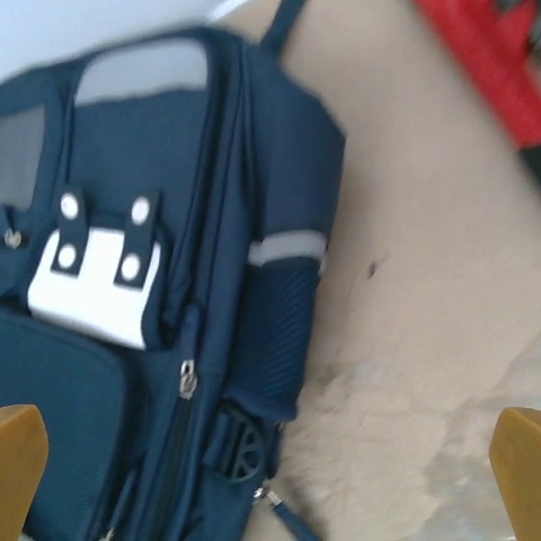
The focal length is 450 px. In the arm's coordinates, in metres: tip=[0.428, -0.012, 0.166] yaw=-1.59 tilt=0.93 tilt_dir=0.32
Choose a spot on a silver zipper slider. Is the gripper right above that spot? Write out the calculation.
Silver zipper slider: at (188, 377)
Spot straight below the gripper: (390, 440)
Offset right in the image ≈ -0.089 m
Offset up in the image ≈ 0.028 m
Image right, in the arm's axes = (cos(yaw), sin(yaw)) = (cos(-1.59), sin(-1.59)) = (-0.019, -1.000)
Image up, in the arm's axes = (-sin(yaw), cos(yaw)) = (1.000, -0.019)
Move = offset right * image right + offset up * image up = -0.089 * (-0.019, -1.000) + 0.028 * (1.000, -0.019) = (0.030, 0.088) m
Target = tip + move = (0.428, -0.012) + (0.030, 0.088) = (0.458, 0.076) m
Length of the move = sqrt(0.030^2 + 0.088^2) = 0.093 m
Lined up (within 0.02 m)? 0.093 >= 0.02, so no
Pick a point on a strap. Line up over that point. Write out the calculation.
Strap: at (278, 30)
Spot straight below the gripper: (390, 440)
Offset right in the image ≈ -0.050 m
Offset up in the image ≈ 0.279 m
Image right, in the arm's axes = (cos(yaw), sin(yaw)) = (cos(-1.59), sin(-1.59)) = (-0.019, -1.000)
Image up, in the arm's axes = (-sin(yaw), cos(yaw)) = (1.000, -0.019)
Move = offset right * image right + offset up * image up = -0.050 * (-0.019, -1.000) + 0.279 * (1.000, -0.019) = (0.280, 0.045) m
Target = tip + move = (0.428, -0.012) + (0.280, 0.045) = (0.708, 0.033) m
Length of the move = sqrt(0.280^2 + 0.045^2) = 0.284 m
Lined up before moving (within 0.02 m)? 0.284 >= 0.02, so no
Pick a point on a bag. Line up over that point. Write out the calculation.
Bag: at (115, 269)
Spot straight below the gripper: (390, 440)
Offset right in the image ≈ -0.143 m
Offset up in the image ≈ 0.093 m
Image right, in the arm's axes = (cos(yaw), sin(yaw)) = (cos(-1.59), sin(-1.59)) = (-0.019, -1.000)
Image up, in the arm's axes = (-sin(yaw), cos(yaw)) = (1.000, -0.019)
Move = offset right * image right + offset up * image up = -0.143 * (-0.019, -1.000) + 0.093 * (1.000, -0.019) = (0.096, 0.141) m
Target = tip + move = (0.428, -0.012) + (0.096, 0.141) = (0.524, 0.129) m
Length of the move = sqrt(0.096^2 + 0.141^2) = 0.171 m
Lined up before moving (within 0.02 m)? 0.171 >= 0.02, so no
